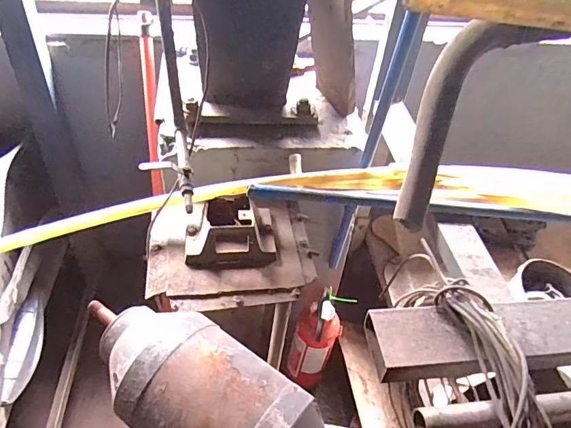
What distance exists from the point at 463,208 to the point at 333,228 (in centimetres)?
37.9

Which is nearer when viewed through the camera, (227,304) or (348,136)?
(227,304)

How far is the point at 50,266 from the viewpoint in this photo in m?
1.37

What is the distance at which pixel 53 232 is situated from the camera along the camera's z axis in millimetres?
918

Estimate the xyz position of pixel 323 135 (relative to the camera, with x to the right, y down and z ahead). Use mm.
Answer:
(91, -190, 1064)

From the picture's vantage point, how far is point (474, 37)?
17.25 inches

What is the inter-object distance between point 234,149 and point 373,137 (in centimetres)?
31.6

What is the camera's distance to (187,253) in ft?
2.90

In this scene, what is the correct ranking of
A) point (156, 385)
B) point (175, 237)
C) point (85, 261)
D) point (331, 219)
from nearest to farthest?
point (156, 385) < point (175, 237) < point (331, 219) < point (85, 261)

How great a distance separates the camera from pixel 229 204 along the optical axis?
0.93 m

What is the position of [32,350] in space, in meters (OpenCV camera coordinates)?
(-0.715, 0.388, 1.246)

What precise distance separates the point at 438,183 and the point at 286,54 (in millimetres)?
437

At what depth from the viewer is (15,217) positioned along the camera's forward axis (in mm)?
1394

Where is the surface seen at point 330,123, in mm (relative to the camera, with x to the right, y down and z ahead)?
(113, -227, 1103)

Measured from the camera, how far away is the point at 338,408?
1.45 metres

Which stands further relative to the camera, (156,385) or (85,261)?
(85,261)

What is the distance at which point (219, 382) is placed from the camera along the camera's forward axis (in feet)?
1.30

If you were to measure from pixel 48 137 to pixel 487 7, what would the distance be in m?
1.34

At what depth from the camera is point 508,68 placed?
1.64m

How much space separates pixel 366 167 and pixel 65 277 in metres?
1.23

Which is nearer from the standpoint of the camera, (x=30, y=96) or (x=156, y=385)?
(x=156, y=385)

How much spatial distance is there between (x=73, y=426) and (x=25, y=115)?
3.049 feet

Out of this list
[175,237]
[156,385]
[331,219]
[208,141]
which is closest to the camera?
[156,385]
